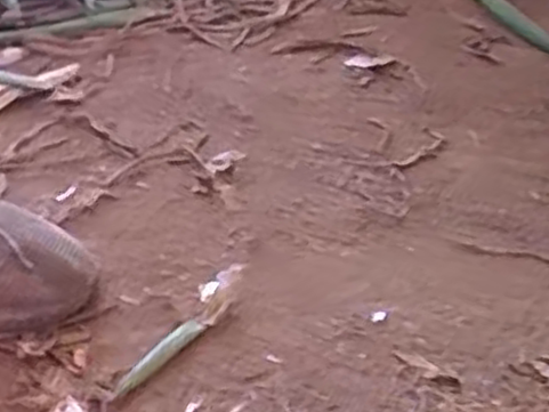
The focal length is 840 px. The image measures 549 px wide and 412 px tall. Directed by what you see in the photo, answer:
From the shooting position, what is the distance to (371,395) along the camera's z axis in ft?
1.680

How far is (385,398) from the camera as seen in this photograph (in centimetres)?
50.9

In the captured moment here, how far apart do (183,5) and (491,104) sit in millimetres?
389

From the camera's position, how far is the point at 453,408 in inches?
19.65

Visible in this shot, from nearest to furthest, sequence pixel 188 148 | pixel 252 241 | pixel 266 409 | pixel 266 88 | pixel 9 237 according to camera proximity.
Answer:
pixel 266 409
pixel 9 237
pixel 252 241
pixel 188 148
pixel 266 88

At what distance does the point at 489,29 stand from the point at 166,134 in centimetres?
40.5

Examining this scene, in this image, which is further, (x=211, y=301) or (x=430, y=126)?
(x=430, y=126)

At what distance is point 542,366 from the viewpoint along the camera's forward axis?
0.525 meters

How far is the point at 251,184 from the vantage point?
690 millimetres

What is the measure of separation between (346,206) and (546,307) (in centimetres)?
18.1

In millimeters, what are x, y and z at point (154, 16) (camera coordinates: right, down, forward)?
(-133, -212, 946)

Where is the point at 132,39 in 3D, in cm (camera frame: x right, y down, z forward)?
(-14.9, -17.6, 89.8)

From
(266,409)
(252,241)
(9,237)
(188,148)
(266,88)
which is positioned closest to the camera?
(266,409)

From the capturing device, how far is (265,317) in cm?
57.1

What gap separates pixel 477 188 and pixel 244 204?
19.3 cm

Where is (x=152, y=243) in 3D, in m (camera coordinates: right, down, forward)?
(-0.091, 0.028, 0.636)

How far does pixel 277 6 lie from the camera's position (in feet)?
3.252

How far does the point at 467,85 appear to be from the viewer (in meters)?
0.829

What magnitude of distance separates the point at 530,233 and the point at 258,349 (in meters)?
0.238

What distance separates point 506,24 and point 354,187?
38.1 cm

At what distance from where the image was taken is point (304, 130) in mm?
762

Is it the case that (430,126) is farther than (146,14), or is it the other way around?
(146,14)

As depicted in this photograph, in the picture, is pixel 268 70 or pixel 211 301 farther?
pixel 268 70
